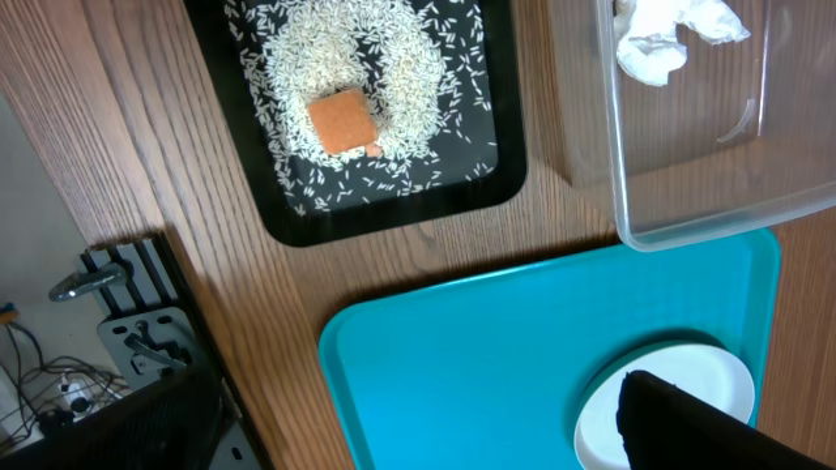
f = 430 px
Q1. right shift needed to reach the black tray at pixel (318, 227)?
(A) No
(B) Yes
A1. (A)

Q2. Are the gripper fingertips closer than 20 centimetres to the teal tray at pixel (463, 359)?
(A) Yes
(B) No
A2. (B)

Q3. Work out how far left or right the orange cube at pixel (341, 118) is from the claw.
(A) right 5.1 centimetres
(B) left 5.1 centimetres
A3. (B)

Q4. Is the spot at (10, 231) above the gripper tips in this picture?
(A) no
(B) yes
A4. (B)

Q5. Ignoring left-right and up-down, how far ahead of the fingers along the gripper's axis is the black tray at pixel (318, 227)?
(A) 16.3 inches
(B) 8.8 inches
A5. (B)

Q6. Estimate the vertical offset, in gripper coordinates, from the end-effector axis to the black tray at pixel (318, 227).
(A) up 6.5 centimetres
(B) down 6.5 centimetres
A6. (B)

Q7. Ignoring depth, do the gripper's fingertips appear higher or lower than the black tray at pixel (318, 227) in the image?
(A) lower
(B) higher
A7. (A)

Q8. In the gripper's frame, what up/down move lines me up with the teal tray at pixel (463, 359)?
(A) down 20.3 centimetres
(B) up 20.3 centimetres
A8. (A)

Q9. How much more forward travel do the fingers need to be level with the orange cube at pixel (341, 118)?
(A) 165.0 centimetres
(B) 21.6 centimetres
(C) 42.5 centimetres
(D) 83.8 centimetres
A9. (B)

